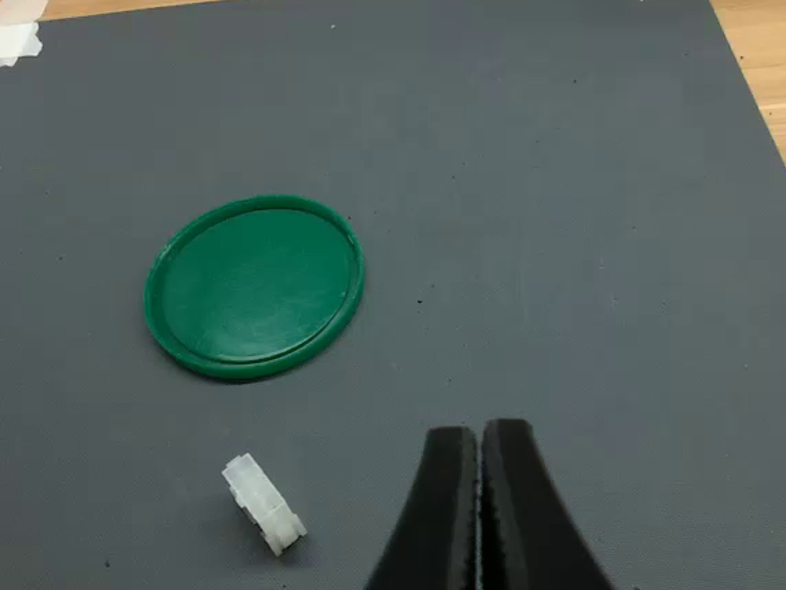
What is the distance between the camera and the white terminal?
Depth: 25.7 centimeters.
Quick question, how long is the white terminal?
I'd put the white terminal at 3.2 centimeters.
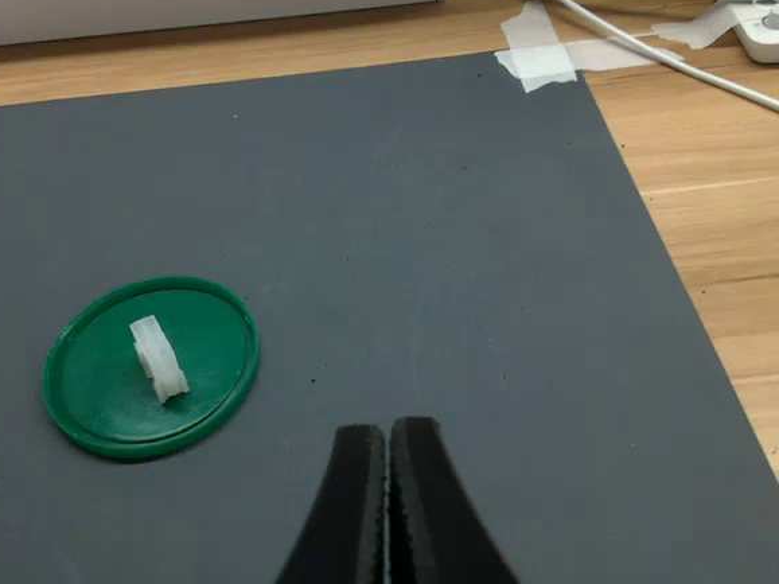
What is the distance between the camera and the green lid?
Depth: 32.7 centimeters.
